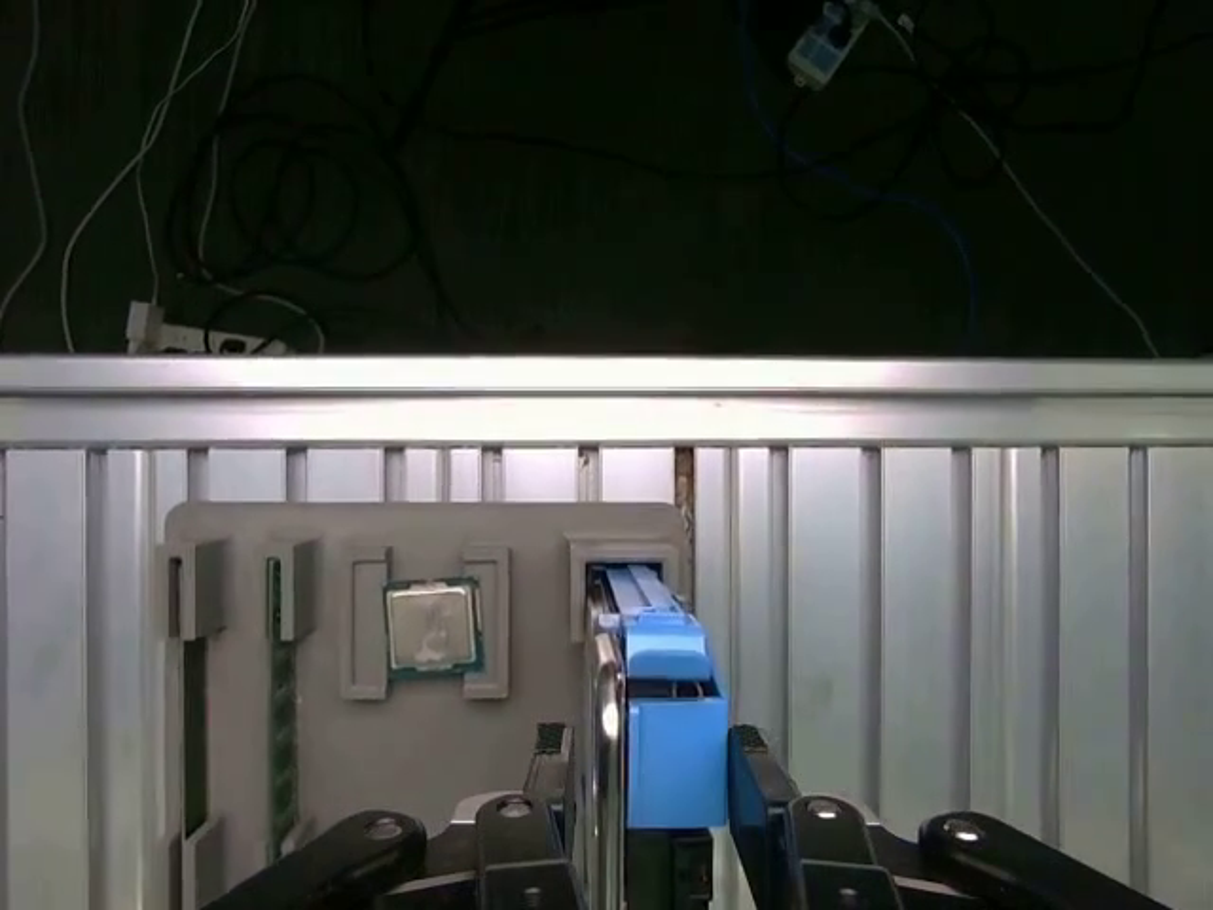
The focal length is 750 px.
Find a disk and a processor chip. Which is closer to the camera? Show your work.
Disk: pixel (673, 709), depth: about 15.3 cm
Processor chip: pixel (433, 626), depth: about 28.7 cm
Compare the depths: 15.3 < 28.7
Answer: disk
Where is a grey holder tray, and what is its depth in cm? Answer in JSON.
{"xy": [247, 539], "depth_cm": 29.3}
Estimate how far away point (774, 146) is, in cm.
115.2
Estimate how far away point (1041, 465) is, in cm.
32.2
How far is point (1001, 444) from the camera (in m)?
0.32
